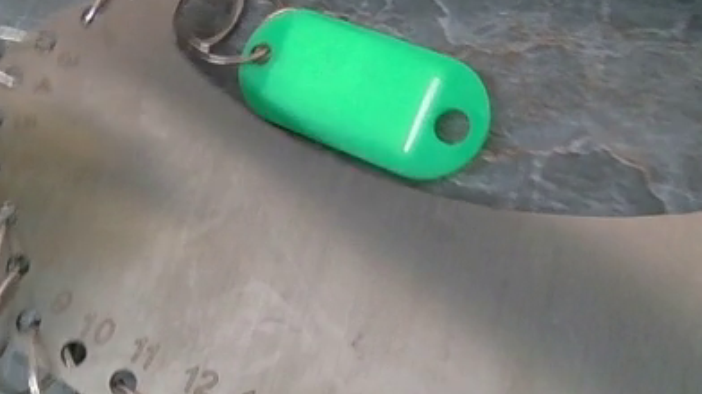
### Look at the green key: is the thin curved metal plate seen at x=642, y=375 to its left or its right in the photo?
Right

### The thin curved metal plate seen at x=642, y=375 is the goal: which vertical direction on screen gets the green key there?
Down

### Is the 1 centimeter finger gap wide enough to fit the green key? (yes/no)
No

